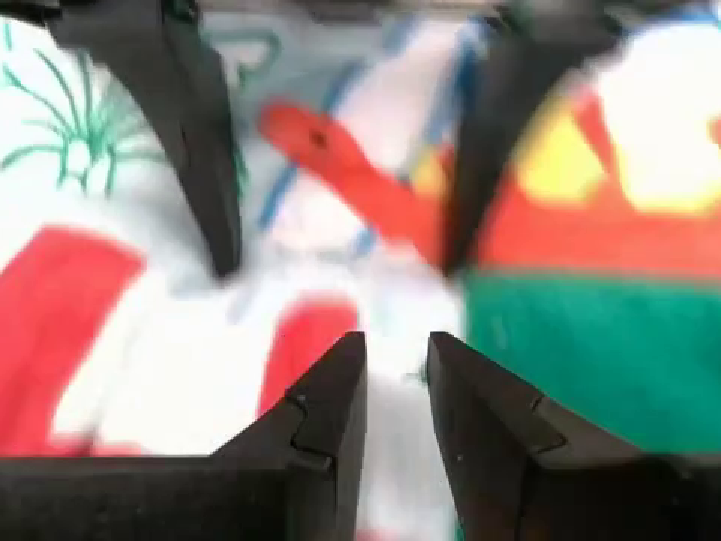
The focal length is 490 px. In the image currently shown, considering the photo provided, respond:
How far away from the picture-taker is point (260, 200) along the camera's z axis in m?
0.163

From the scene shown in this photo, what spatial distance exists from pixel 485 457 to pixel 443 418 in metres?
0.020

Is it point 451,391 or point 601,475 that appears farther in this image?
point 451,391

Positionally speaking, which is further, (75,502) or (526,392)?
(526,392)

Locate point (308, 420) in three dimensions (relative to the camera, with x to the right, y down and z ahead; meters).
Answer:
(-0.007, 0.020, 0.065)

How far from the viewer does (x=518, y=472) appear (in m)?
0.061

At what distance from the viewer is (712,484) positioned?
34mm

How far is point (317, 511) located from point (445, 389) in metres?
0.050

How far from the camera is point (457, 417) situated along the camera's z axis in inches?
3.28

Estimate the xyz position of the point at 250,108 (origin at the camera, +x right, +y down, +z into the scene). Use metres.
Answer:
(-0.039, -0.058, 0.173)

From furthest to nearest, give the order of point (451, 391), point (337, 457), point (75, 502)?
point (451, 391) > point (337, 457) > point (75, 502)

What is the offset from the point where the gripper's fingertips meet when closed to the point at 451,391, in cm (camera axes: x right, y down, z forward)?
(0.6, 0.2, -2.3)

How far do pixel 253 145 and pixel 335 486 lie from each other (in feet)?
0.452

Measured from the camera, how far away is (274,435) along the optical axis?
6.1 centimetres

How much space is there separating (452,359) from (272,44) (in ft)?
0.465

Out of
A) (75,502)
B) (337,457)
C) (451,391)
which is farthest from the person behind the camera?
(451,391)

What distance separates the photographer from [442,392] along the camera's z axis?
9.2 centimetres

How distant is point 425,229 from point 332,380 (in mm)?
91

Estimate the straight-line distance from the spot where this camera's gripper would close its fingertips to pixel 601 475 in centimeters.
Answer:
6.5

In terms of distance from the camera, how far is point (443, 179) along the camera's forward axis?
0.543 ft

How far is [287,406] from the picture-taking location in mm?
69

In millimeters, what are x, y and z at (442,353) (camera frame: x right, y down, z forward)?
(15, 16, 92)

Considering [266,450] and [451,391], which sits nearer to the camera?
[266,450]

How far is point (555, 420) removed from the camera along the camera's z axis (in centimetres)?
6.6

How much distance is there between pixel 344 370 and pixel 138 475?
0.164ft
